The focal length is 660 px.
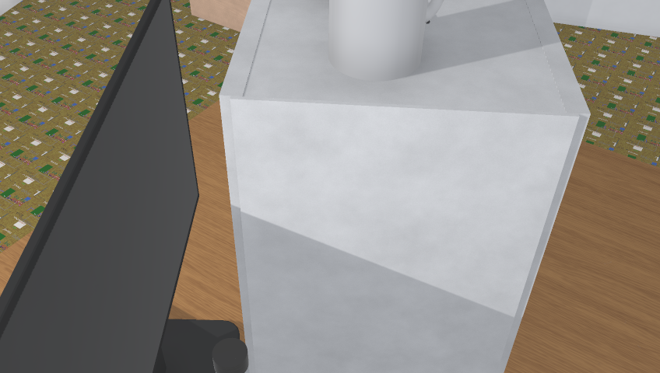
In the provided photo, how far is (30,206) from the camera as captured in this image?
2394 millimetres

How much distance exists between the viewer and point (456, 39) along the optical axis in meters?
0.580

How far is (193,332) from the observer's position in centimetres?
93.1

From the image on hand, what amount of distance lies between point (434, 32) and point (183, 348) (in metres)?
0.565

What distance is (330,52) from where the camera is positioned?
1.770 ft

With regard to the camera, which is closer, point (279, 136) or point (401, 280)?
point (279, 136)

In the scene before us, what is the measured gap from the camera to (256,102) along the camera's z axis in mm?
503

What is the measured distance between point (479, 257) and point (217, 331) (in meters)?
0.466

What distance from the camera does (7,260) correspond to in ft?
3.408

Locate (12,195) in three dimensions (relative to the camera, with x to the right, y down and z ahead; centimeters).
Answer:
(-116.5, 3.3, 243.6)

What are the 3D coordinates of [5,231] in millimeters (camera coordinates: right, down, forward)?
(-1119, 157, 2294)

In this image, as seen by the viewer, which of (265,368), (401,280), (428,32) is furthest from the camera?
(265,368)

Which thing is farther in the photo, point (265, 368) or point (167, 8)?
point (167, 8)

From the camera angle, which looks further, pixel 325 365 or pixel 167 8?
pixel 167 8

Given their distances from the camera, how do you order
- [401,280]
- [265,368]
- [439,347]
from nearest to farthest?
[401,280]
[439,347]
[265,368]

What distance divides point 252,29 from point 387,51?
140 mm

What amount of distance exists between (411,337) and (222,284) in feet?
1.348

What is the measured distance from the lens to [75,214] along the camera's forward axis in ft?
1.741

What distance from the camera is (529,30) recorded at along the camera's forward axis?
1.951 feet

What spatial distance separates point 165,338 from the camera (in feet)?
3.027

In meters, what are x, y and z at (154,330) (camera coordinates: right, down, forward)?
(-0.207, 0.170, 0.782)

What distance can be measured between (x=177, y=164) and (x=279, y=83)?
39.1cm

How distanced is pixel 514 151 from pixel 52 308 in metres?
0.369
